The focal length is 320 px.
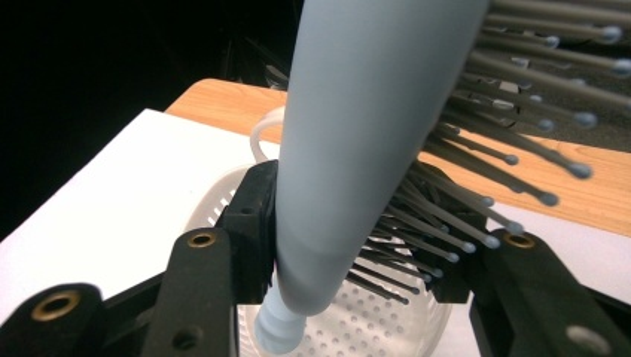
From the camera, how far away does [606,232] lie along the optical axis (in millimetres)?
216

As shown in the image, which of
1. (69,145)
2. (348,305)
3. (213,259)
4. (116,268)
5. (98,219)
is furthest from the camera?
(69,145)

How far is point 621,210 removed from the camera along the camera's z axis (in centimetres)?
24.1

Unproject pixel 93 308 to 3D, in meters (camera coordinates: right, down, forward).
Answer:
(-0.038, 0.022, 0.055)

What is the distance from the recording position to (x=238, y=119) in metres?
0.403

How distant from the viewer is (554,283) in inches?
2.30

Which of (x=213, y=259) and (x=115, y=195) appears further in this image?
(x=115, y=195)

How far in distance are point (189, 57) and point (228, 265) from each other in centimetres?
134.0

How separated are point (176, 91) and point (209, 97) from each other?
35.07 inches

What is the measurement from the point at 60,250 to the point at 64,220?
3.8cm

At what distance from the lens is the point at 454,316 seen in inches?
8.06

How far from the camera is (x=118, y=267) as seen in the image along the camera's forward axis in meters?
0.284

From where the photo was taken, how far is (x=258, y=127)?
15.1 centimetres

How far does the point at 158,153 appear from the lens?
14.50 inches

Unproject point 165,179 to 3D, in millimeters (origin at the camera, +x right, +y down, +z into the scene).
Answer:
(-157, 1, 340)

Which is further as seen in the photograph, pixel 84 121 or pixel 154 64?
pixel 154 64

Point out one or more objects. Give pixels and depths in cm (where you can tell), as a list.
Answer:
- basket (372, 327): 20.9 cm
- hairbrush (357, 134)

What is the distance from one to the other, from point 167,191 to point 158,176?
2.8 cm
